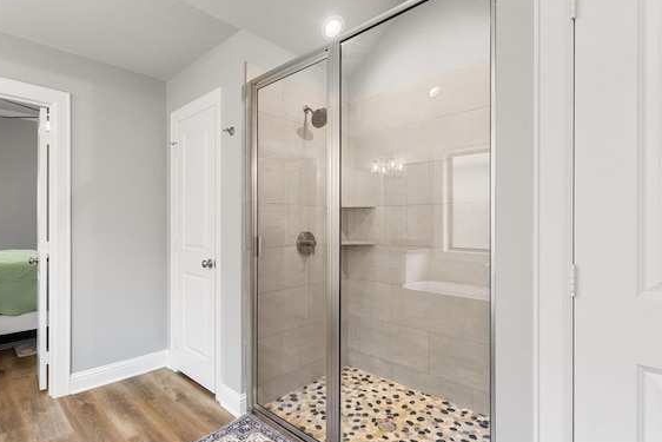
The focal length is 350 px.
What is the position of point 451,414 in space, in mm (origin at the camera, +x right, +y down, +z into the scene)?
(703, 1128, 2090)

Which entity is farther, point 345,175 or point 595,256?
point 345,175

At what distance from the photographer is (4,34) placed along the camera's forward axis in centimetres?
232

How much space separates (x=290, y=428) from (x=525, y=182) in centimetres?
186

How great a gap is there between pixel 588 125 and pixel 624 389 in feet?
2.55

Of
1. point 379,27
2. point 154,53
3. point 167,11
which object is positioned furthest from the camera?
point 154,53

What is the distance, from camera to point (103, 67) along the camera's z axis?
9.00 ft

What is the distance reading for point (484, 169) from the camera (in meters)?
1.65

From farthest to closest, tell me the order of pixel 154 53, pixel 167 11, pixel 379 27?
pixel 154 53
pixel 167 11
pixel 379 27

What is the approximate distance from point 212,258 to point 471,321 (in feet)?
5.87

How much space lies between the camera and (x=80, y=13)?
7.05ft

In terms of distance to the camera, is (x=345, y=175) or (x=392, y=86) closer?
(x=345, y=175)

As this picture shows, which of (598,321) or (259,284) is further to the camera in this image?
(259,284)

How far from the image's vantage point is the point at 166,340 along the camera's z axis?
123 inches

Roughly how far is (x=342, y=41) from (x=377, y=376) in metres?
2.19

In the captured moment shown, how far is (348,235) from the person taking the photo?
2.08 metres

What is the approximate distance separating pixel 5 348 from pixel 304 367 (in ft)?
10.8

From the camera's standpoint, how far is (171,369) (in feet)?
9.93

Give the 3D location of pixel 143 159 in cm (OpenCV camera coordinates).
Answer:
(-161, -52, 299)

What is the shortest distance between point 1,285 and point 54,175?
1749mm

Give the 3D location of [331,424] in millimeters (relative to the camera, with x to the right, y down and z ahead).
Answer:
(1, 1083, 1885)

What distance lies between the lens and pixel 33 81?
2.44m

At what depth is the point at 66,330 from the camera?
8.38 ft
